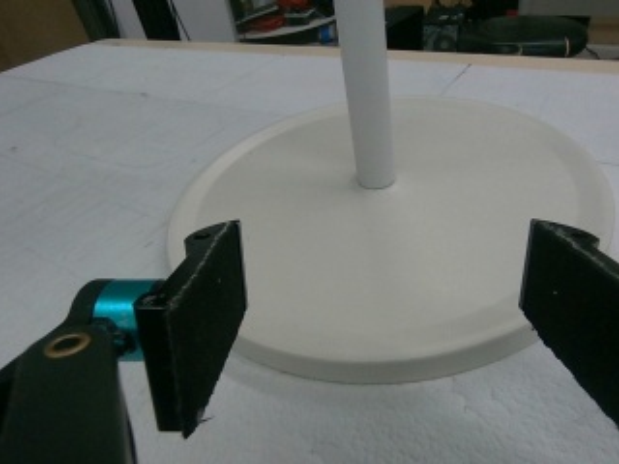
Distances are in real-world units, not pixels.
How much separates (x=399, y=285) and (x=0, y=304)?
0.18 metres

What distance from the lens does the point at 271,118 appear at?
12.60 inches

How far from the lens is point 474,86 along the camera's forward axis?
31.1cm

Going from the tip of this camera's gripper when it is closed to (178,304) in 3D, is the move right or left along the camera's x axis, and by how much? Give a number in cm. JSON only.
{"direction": "left", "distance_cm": 3.8}

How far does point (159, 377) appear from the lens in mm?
68

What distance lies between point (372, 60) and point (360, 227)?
6.8 centimetres

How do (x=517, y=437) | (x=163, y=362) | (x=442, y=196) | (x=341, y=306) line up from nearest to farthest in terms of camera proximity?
(x=163, y=362) < (x=517, y=437) < (x=341, y=306) < (x=442, y=196)

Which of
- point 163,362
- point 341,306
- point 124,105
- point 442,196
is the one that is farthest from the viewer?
point 124,105

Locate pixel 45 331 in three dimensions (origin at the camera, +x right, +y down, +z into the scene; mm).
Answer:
(-109, 41, 181)

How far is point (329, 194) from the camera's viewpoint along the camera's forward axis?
0.664ft

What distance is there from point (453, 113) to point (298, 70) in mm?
198

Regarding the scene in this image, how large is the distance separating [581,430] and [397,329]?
2.27 inches

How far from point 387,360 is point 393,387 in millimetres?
11

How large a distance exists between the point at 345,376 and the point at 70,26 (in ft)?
4.61

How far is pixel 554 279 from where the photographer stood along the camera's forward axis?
85 millimetres

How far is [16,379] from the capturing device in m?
0.06

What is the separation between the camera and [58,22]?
1.18 meters

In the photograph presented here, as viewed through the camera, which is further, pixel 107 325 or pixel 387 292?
pixel 387 292

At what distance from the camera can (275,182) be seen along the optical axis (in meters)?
0.22

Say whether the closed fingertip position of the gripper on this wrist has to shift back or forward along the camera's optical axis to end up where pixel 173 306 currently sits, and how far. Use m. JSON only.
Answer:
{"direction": "back", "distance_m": 0.044}

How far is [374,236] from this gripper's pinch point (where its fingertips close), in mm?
61

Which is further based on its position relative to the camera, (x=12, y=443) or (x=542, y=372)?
(x=542, y=372)

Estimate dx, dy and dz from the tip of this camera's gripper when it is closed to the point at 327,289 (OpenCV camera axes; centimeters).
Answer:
(-1.0, 1.2, 4.3)

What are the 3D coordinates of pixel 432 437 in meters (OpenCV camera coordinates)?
(0.035, 0.059, 0.118)

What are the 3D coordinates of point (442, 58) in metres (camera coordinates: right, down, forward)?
(0.119, -0.156, 0.369)

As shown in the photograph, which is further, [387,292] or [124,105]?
[124,105]

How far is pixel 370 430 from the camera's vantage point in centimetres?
12.3
